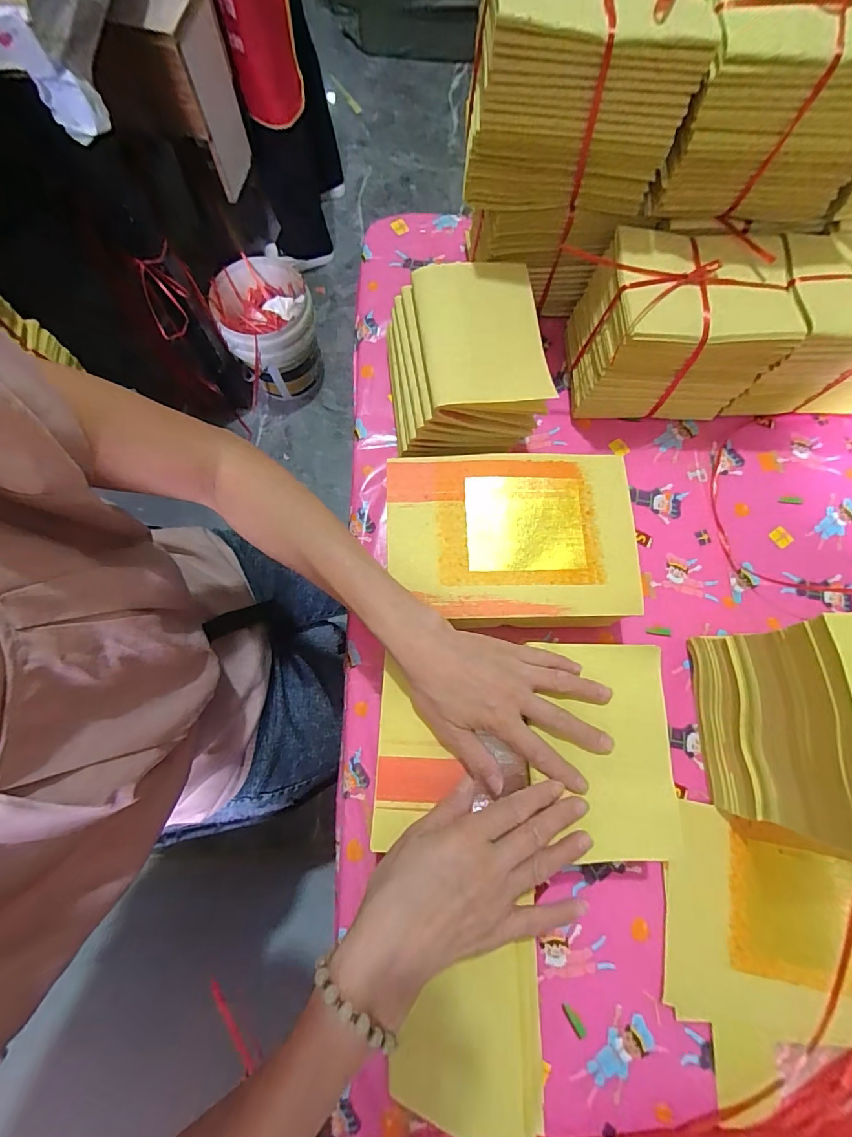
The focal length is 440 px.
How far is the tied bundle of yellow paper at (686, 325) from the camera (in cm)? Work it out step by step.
Edges: (565, 331), (807, 329)
Real size ≈ 25.3 cm
Size in the image = sqrt((807 - 565)^2 + (331 - 329)^2) = 242 px
Depth = focal length * real size / size in the image = 440 * 25.3 / 242 = 46.0 cm
